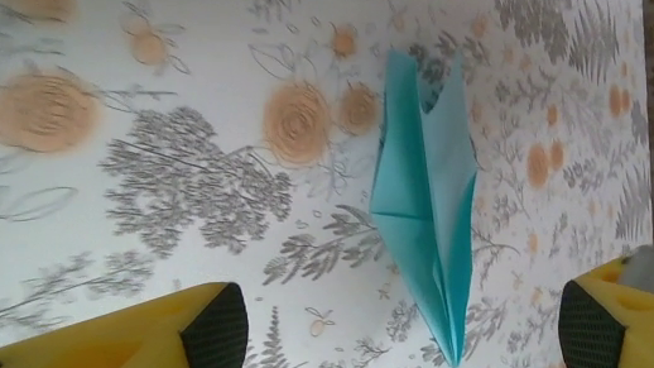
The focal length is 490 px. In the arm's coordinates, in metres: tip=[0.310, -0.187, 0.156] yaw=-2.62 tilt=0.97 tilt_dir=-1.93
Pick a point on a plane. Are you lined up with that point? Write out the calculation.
Plane: pixel (427, 211)
Where the gripper would land if lowered vertically: (130, 241)
Gap right in the image ≈ 0.171 m
Gap up in the image ≈ 0.001 m
Image right, in the arm's axes = (cos(yaw), sin(yaw)) = (cos(-2.62), sin(-2.62)) = (-0.867, -0.498)
Image up, in the arm's axes = (-sin(yaw), cos(yaw)) = (0.498, -0.867)
Move = gap right × image right + gap up × image up = 0.171 × (-0.867, -0.498) + 0.001 × (0.498, -0.867) = (-0.148, -0.086) m
New position = tip + move = (0.310, -0.187) + (-0.148, -0.086) = (0.162, -0.273) m
Length of the move = √((-0.148)² + (-0.086)²) = 0.171 m
Lined up (within 0.02 m)? 0.171 ≥ 0.02, so no
